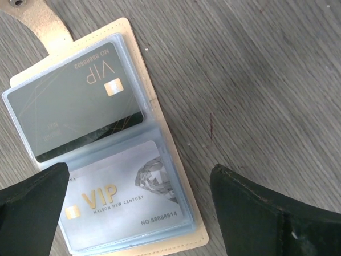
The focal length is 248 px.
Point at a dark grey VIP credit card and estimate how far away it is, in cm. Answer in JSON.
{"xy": [74, 108], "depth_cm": 16.5}
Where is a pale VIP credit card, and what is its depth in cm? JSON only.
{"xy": [125, 199], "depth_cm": 16.3}
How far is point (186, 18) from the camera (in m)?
0.152
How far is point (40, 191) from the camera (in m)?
0.112
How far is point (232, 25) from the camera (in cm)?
14.6
